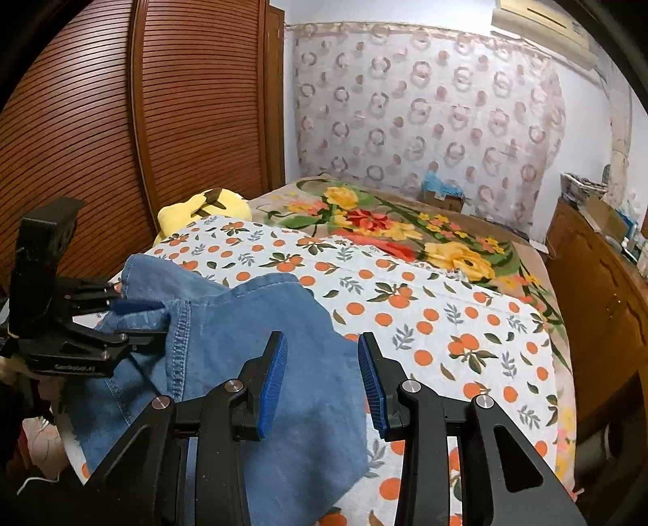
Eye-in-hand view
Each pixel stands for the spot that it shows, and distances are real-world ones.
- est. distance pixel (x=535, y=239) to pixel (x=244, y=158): 2.06 metres
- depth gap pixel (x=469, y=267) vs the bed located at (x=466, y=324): 0.55 metres
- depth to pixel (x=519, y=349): 0.25 metres
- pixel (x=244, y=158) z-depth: 1.09 metres
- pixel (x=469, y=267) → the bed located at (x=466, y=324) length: 0.66 metres
